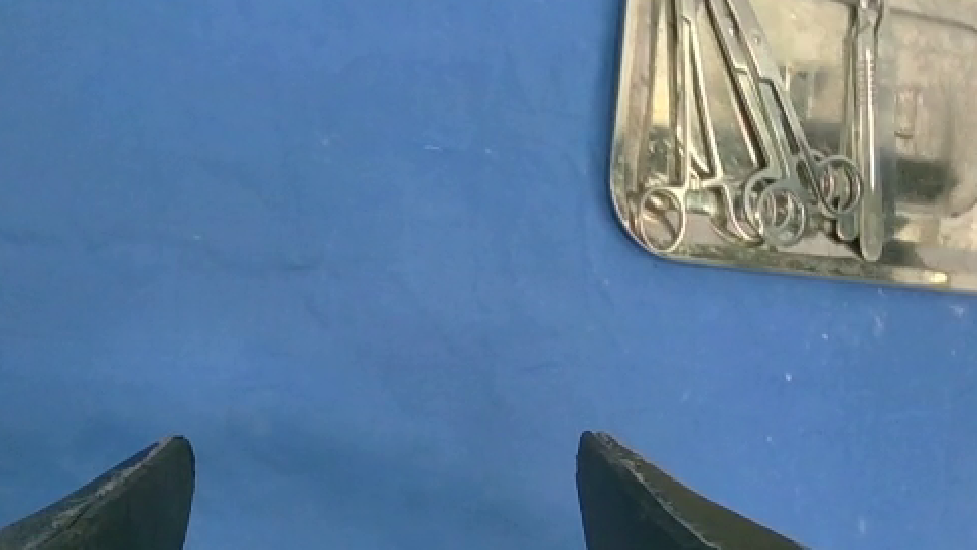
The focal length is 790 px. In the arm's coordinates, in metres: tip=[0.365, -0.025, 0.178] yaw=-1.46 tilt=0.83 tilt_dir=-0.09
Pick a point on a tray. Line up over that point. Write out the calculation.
Tray: pixel (633, 49)
Going straight down, the gripper lands at: (312, 365)
Error right in the image ≈ 0.133 m
Error up in the image ≈ 0.131 m
Image right, in the arm's axes = (cos(yaw), sin(yaw)) = (cos(-1.46), sin(-1.46)) = (0.111, -0.994)
Image up, in the arm's axes = (-sin(yaw), cos(yaw)) = (0.994, 0.111)
Move = error right · image right + error up · image up = 0.133 · (0.111, -0.994) + 0.131 · (0.994, 0.111) = (0.145, -0.118) m
Target = tip + move = (0.365, -0.025) + (0.145, -0.118) = (0.510, -0.143) m
Distance to move = √(0.145² + (-0.118)²) = 0.187 m
Lined up already (within 0.02 m)? 0.187 ≥ 0.02, so no
